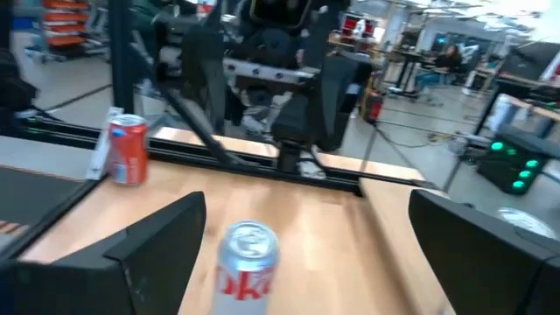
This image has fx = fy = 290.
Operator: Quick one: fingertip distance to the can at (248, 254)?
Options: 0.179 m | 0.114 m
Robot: 0.179 m
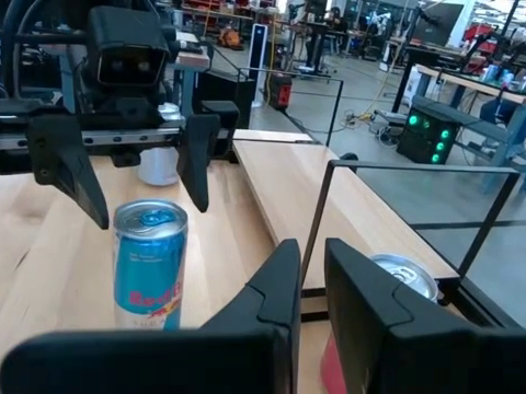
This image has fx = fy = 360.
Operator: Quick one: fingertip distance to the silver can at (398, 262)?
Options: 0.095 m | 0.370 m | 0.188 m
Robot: 0.188 m
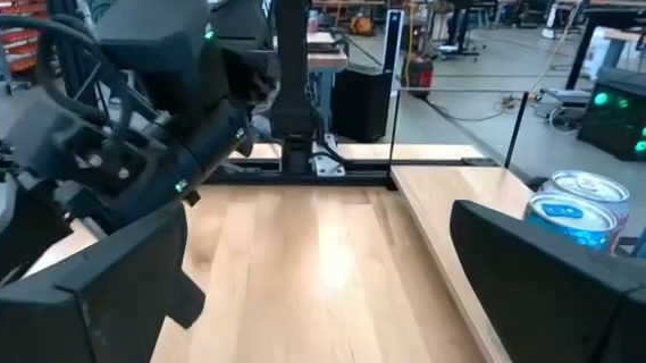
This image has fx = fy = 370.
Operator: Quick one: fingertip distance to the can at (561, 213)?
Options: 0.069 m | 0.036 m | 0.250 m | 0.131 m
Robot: 0.250 m
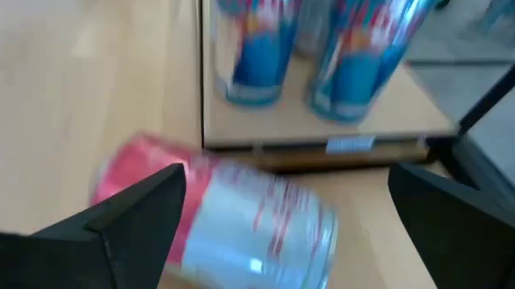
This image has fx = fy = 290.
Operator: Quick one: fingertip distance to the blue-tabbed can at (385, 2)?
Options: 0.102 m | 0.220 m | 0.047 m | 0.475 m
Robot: 0.102 m
